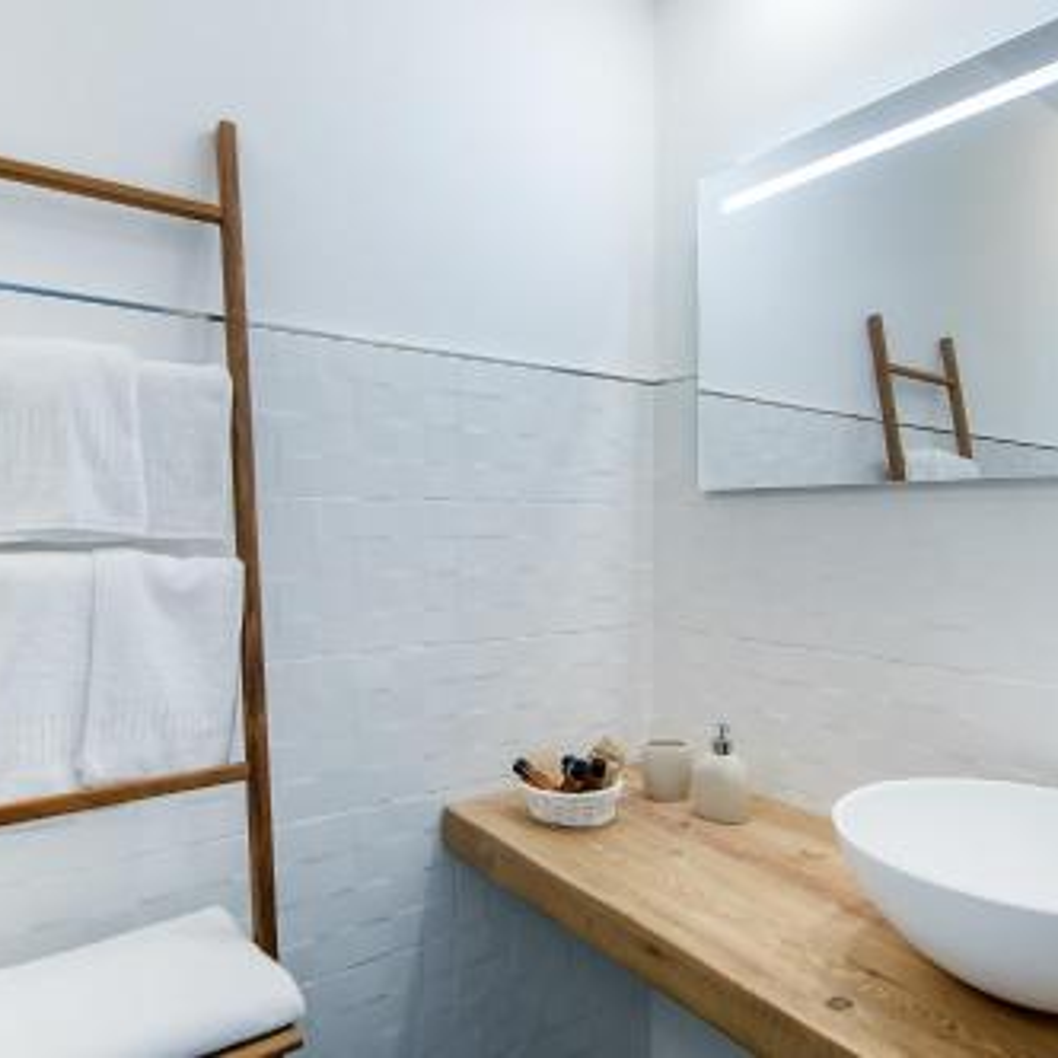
Q1. Estimate the camera's range to the soap dispenser at (721, 782). No need to be exact. Tell me briefly.
A1. About 1.7 m.

Q2. Based on this photo, what's the distance between the soap dispenser at (721, 782) and the ladder rung at (65, 804)? No need to be exact. Tell me briefly.
A2. Just about 1.0 m.

Q3. How far is the surface at (846, 718) from me, looking through this camera? No need to be exact. Tell me briefly.
A3. That's 1.7 m.

Q4. What's the distance to the ladder rung at (65, 804) from the camera position? No need to be exact. Tell me briefly.
A4. It's roughly 1.4 m from the lens.

Q5. How far is the surface at (87, 122) from where the picture was taken? No need to be exact. Tell me briefly.
A5. Roughly 1.5 m from the viewpoint.

Q6. For this image, determine the depth of the surface at (594, 269). No need to be exact. Tell me briefly.
A6. Roughly 2.1 m from the viewpoint.

Q7. camera to the surface at (565, 310) distance pls
No need to be exact. Tell me briefly.
A7. The camera is 2.0 m from the surface at (565, 310).

